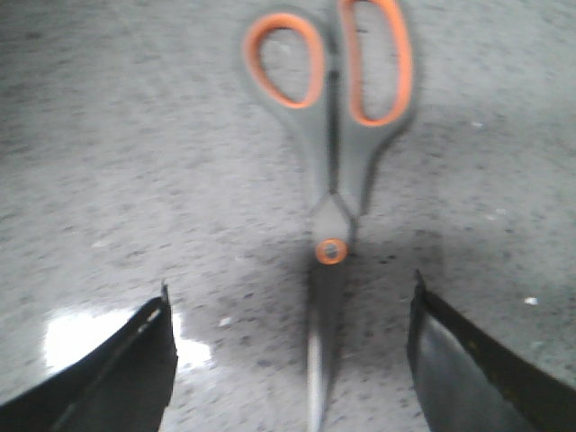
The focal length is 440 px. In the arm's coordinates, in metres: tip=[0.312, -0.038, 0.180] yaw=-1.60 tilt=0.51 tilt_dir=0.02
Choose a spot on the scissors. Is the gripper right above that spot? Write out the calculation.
Scissors: at (338, 141)
Going straight down, the gripper lands at: (297, 305)
Offset right in the image ≈ 0.021 m
Offset up in the image ≈ 0.071 m
Image right, in the arm's axes = (cos(yaw), sin(yaw)) = (cos(-1.60), sin(-1.60)) = (-0.029, -1.000)
Image up, in the arm's axes = (-sin(yaw), cos(yaw)) = (1.000, -0.029)
Move = offset right * image right + offset up * image up = 0.021 * (-0.029, -1.000) + 0.071 * (1.000, -0.029) = (0.070, -0.023) m
Goal = tip + move = (0.312, -0.038) + (0.070, -0.023) = (0.382, -0.061) m
Length of the move = sqrt(0.070^2 + (-0.023)^2) = 0.074 m
Lined up (within 0.02 m)? 0.074 >= 0.02, so no
